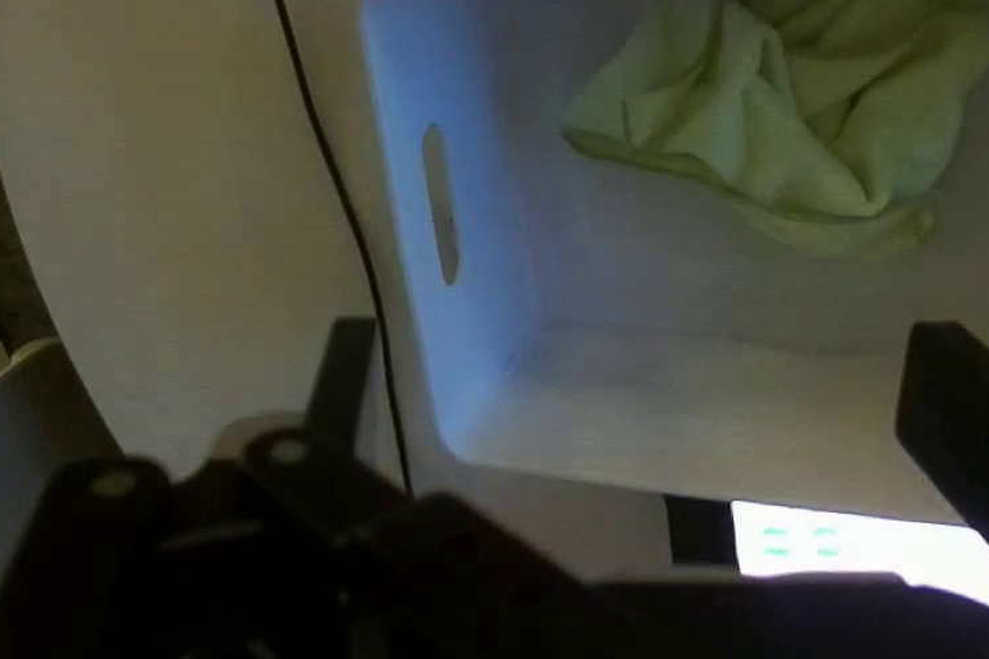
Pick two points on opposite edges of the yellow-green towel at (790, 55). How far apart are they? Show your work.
Physical size: about 16.8 cm
Edge pixels: (648, 4), (962, 117)
Apparent size = sqrt((962 - 648)^2 + (117 - 4)^2) = 334 px
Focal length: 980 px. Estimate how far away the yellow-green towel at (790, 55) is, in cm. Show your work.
Distance from the camera = focal length * physical size / apparent size = 980 * 16.8 / 334 = 49.3 cm
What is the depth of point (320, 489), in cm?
10.8
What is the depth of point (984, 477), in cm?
13.6
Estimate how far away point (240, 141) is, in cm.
75.3
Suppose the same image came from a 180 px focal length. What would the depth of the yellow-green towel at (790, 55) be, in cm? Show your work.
Distance from the camera = focal length * physical size / apparent size = 180 * 16.8 / 334 = 9.1 cm
